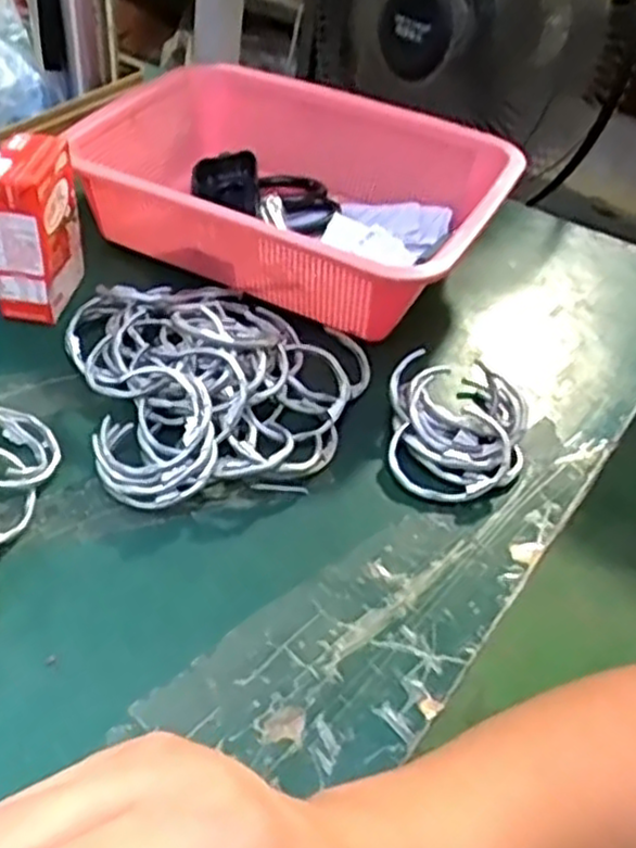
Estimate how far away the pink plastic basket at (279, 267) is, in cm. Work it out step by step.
Edge pixels: (81, 120), (456, 264)
Actual size: about 30.6 cm
Apparent size = sqrt((456 - 81)^2 + (264 - 120)^2) = 402 px
Focal length: about 790 px
Distance from the camera = focal length * actual size / apparent size = 790 * 30.6 / 402 = 60.1 cm
